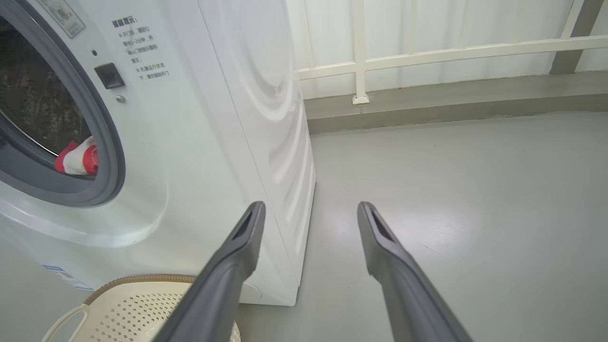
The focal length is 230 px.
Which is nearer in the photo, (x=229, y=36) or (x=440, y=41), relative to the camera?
(x=229, y=36)

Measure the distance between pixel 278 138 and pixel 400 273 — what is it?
34.4 centimetres

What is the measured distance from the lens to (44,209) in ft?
1.23

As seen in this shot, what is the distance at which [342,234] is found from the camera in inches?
22.96

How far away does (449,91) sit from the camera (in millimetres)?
976

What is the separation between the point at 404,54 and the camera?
3.072 ft

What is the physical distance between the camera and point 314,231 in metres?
0.61

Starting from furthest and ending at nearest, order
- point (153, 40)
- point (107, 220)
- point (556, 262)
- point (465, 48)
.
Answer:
1. point (465, 48)
2. point (556, 262)
3. point (107, 220)
4. point (153, 40)

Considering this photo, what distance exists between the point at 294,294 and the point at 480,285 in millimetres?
350

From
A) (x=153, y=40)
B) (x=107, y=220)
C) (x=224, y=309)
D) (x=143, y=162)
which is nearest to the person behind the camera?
(x=224, y=309)

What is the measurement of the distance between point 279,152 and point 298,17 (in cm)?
75.3

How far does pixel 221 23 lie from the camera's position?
0.23 m

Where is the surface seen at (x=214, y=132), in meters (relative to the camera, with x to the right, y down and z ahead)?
(-0.083, -0.035, 0.220)

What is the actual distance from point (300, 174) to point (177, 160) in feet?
1.06

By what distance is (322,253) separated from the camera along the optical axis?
55.1cm

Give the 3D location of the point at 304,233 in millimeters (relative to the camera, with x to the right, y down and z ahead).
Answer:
(2, 151, 552)

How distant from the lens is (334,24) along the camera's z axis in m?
0.91

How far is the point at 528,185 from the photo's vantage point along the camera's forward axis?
0.59 m

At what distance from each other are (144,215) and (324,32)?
0.91 metres

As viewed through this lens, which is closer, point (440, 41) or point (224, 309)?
point (224, 309)

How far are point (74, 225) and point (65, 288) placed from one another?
399mm

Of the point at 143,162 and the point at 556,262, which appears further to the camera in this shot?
the point at 556,262

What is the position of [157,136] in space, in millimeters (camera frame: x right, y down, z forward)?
(-145, -33, 231)
